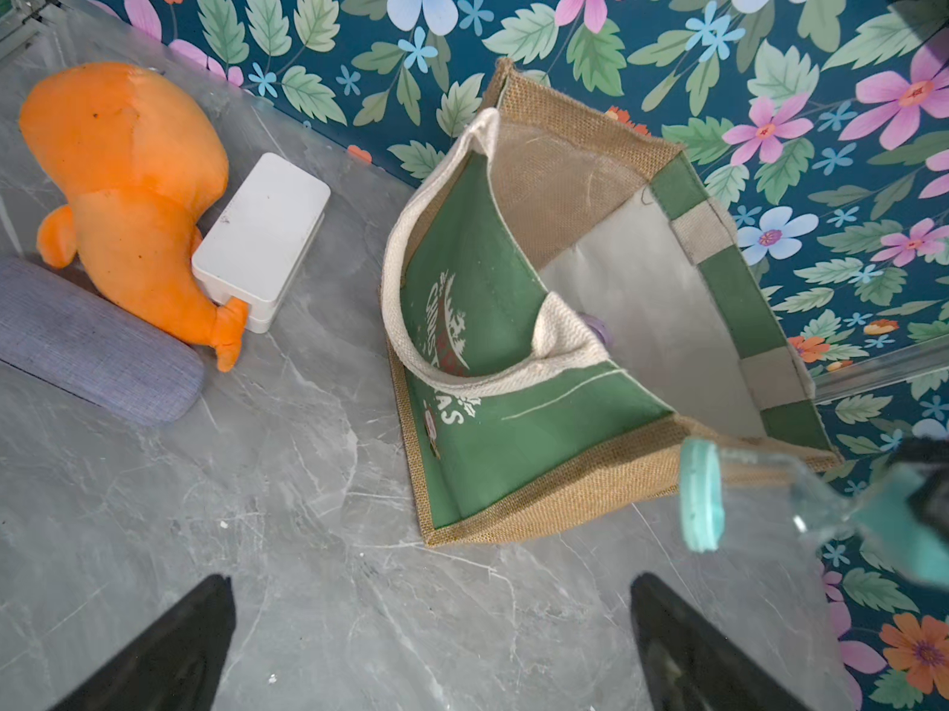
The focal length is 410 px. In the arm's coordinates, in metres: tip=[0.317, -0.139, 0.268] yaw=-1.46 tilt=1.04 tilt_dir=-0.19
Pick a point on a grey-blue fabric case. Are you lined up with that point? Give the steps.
Grey-blue fabric case: at (5, 305)
Spot straight below the gripper: (279, 595)
Offset right in the picture ≈ -0.200 m
Offset up in the picture ≈ 0.152 m
Picture right, in the arm's axes = (cos(yaw), sin(yaw)) = (cos(-1.46), sin(-1.46)) = (0.111, -0.994)
Picture up, in the arm's axes = (-sin(yaw), cos(yaw)) = (0.994, 0.111)
Move = offset right · picture right + offset up · picture up = -0.200 · (0.111, -0.994) + 0.152 · (0.994, 0.111) = (0.129, 0.216) m
Target = tip + move = (0.317, -0.139) + (0.129, 0.216) = (0.446, 0.077) m
Length of the move = √(0.129² + 0.216²) = 0.252 m
Lined up (within 0.02 m)? 0.252 ≥ 0.02, so no
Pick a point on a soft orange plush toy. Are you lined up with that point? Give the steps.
Soft orange plush toy: at (121, 137)
Spot straight below the gripper: (279, 595)
Offset right in the picture ≈ -0.164 m
Offset up in the picture ≈ 0.261 m
Picture right, in the arm's axes = (cos(yaw), sin(yaw)) = (cos(-1.46), sin(-1.46)) = (0.111, -0.994)
Picture up, in the arm's axes = (-sin(yaw), cos(yaw)) = (0.994, 0.111)
Move = offset right · picture right + offset up · picture up = -0.164 · (0.111, -0.994) + 0.261 · (0.994, 0.111) = (0.241, 0.192) m
Target = tip + move = (0.317, -0.139) + (0.241, 0.192) = (0.558, 0.053) m
Length of the move = √(0.241² + 0.192²) = 0.308 m
Lined up (within 0.02 m)? 0.308 ≥ 0.02, so no
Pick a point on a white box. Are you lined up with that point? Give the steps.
White box: at (246, 260)
Spot straight below the gripper: (279, 595)
Offset right in the picture ≈ -0.073 m
Offset up in the picture ≈ 0.222 m
Picture right, in the arm's axes = (cos(yaw), sin(yaw)) = (cos(-1.46), sin(-1.46)) = (0.111, -0.994)
Picture up, in the arm's axes = (-sin(yaw), cos(yaw)) = (0.994, 0.111)
Move = offset right · picture right + offset up · picture up = -0.073 · (0.111, -0.994) + 0.222 · (0.994, 0.111) = (0.213, 0.097) m
Target = tip + move = (0.317, -0.139) + (0.213, 0.097) = (0.530, -0.042) m
Length of the move = √(0.213² + 0.097²) = 0.234 m
Lined up (within 0.02 m)? 0.234 ≥ 0.02, so no
